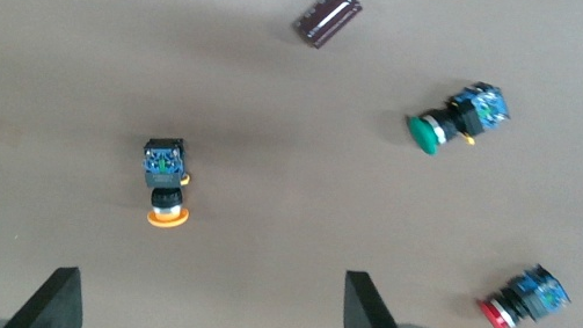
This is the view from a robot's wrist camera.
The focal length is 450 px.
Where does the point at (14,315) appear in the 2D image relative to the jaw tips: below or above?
below
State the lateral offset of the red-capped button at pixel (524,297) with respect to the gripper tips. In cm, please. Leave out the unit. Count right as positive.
+29.6
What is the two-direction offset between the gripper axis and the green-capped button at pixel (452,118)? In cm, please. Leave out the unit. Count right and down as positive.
[+19.8, -3.0]
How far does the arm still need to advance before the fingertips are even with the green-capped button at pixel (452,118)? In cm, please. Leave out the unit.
24.0
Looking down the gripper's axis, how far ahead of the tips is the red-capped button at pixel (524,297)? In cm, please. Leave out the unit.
26.9
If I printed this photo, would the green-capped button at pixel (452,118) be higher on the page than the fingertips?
yes
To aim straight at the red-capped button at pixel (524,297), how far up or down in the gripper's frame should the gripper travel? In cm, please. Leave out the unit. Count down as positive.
+15.7
